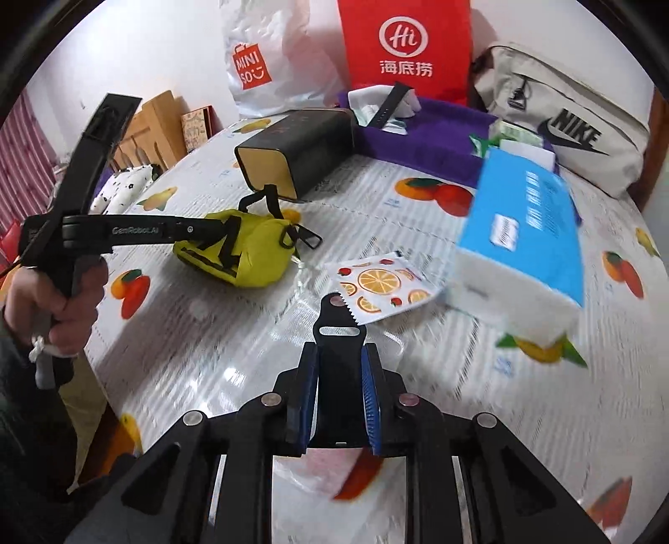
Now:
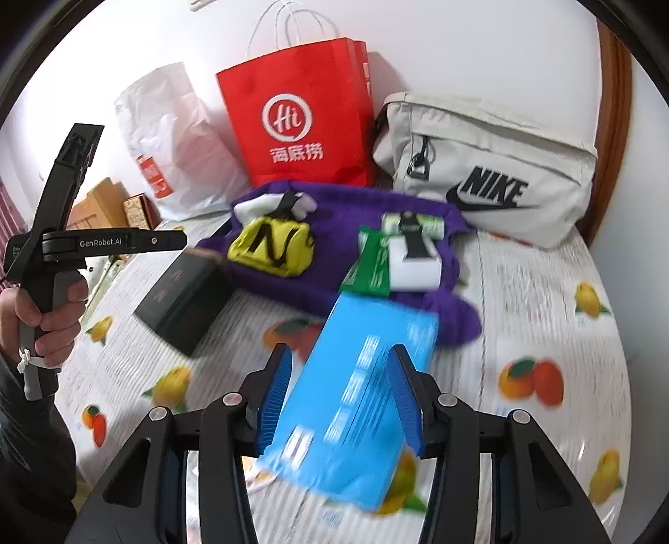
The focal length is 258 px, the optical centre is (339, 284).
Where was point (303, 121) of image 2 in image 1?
[419, 42]
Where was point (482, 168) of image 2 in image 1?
[568, 111]
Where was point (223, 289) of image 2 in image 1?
[346, 145]
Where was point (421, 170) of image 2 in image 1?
[520, 102]
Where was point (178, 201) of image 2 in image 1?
[273, 91]
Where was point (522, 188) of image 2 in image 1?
[596, 136]
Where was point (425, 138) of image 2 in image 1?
[525, 79]
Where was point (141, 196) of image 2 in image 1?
[205, 108]
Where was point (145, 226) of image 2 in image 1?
[204, 139]
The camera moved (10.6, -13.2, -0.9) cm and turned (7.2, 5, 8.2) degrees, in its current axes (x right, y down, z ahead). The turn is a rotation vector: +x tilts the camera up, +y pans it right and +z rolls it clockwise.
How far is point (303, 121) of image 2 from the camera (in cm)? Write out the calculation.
In image 1: (419, 42)
Lens distortion: too large to triangulate
Depth ≈ 33.8 cm
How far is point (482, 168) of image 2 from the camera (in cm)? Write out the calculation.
In image 1: (568, 111)
Lens distortion: too large to triangulate
Depth ≈ 27.4 cm
